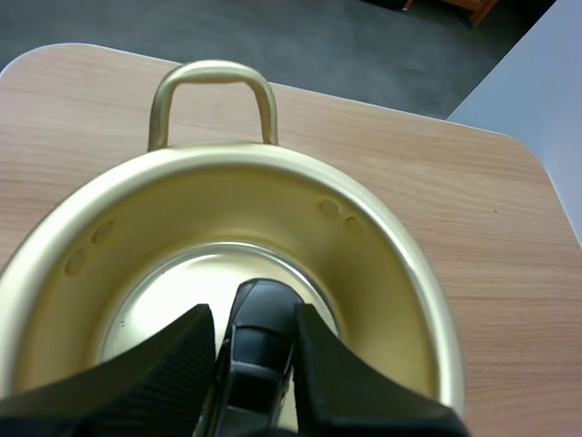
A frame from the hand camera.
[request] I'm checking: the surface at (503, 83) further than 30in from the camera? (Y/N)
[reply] N
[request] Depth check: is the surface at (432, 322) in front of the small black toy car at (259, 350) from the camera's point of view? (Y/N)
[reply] N
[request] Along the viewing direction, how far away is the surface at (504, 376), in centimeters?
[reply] I'd estimate 22.5cm.
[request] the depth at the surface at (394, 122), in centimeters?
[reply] Its depth is about 29.7cm.
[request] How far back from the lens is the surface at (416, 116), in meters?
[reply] Roughly 0.309m.
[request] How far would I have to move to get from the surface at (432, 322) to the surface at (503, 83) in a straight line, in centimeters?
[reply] ~37.7cm
